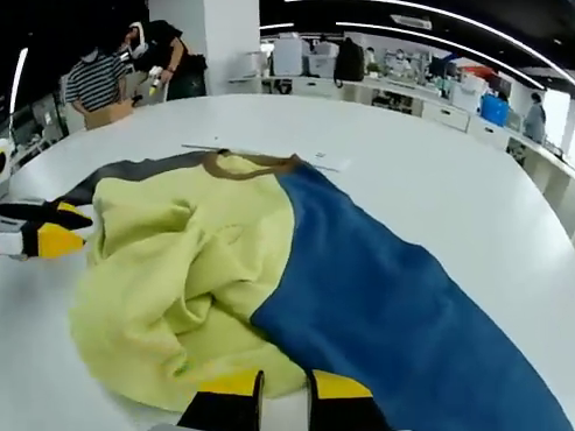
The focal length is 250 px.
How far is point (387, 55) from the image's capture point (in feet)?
13.617

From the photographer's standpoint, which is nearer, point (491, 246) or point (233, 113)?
point (491, 246)

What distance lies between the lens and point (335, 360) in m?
0.114

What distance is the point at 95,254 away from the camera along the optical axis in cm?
16.3

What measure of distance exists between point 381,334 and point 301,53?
2.490 m

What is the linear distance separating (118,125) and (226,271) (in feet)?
3.319

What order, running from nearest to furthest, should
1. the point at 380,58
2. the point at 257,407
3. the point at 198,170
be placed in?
the point at 257,407, the point at 198,170, the point at 380,58

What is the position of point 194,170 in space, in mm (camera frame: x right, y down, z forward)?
(-123, -63, 311)

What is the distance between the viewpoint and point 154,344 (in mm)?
100

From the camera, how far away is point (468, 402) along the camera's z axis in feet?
0.269

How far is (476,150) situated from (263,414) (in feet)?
2.256

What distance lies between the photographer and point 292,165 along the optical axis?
11.66 inches

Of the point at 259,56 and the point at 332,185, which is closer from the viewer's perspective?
the point at 332,185

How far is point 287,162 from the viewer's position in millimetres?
309

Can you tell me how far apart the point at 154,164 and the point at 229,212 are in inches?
8.30

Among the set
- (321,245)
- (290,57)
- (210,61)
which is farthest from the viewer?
(210,61)

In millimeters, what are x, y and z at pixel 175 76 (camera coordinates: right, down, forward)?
(-669, -898, 1251)

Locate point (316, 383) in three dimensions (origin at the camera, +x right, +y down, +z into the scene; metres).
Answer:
(0.012, 0.067, 0.083)

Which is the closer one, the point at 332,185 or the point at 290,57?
the point at 332,185

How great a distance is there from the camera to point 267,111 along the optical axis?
61.3 centimetres

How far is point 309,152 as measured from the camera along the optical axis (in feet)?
1.177

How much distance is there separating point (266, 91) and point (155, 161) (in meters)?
2.797

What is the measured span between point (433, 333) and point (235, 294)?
12.7 centimetres
